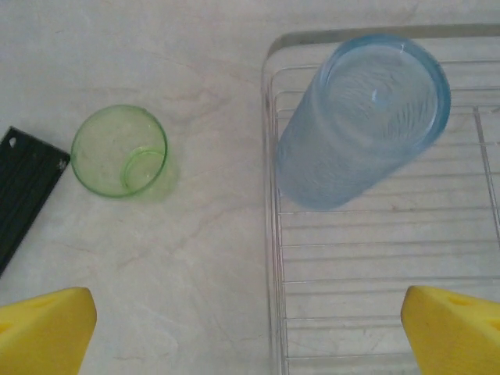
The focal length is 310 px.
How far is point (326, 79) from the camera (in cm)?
14.8
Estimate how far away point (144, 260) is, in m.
0.288
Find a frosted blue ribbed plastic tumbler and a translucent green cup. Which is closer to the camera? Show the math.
Frosted blue ribbed plastic tumbler: pixel (372, 109), depth ≈ 14.6 cm
Translucent green cup: pixel (119, 148), depth ≈ 31.0 cm
Depths: 14.6 < 31.0
Closer to the camera: frosted blue ribbed plastic tumbler
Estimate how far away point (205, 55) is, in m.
0.334
